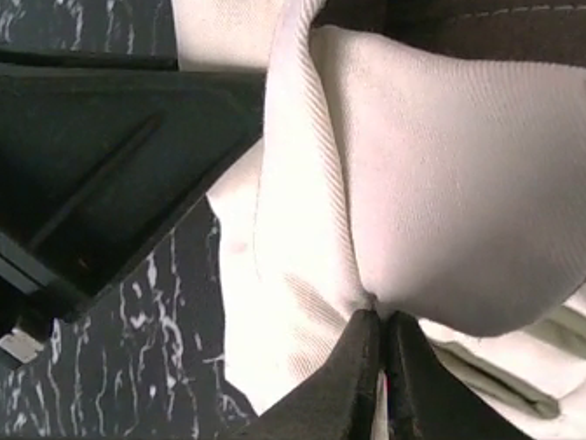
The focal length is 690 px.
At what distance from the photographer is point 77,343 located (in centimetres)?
52.9

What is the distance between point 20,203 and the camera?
18.9 cm

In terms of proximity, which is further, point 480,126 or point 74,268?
point 74,268

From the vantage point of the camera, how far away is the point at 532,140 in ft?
0.398

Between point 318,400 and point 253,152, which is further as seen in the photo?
point 253,152

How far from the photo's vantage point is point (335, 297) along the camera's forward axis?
0.149 m

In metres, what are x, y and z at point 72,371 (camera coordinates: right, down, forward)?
(-0.161, 0.112, 0.534)

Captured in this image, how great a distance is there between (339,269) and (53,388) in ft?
1.531

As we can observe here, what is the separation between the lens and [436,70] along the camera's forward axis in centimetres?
12.9

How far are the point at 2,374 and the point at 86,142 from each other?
483mm

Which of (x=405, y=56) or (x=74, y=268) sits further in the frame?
(x=74, y=268)

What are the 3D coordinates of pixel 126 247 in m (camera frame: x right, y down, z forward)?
(-0.046, 0.008, 0.200)

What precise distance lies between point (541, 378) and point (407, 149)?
17.8 cm

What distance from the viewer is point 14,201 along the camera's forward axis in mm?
188

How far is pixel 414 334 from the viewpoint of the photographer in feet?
0.397

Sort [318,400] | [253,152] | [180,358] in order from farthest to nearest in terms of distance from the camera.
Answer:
[180,358] > [253,152] > [318,400]

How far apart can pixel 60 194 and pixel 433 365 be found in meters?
0.123

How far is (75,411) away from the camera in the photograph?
0.532m

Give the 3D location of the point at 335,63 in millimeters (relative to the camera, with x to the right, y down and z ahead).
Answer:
(9, -32, 140)

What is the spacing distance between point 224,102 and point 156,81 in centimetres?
1.9

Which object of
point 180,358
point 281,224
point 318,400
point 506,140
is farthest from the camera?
point 180,358

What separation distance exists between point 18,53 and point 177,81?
0.042 meters

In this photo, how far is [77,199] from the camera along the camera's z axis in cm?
19.1
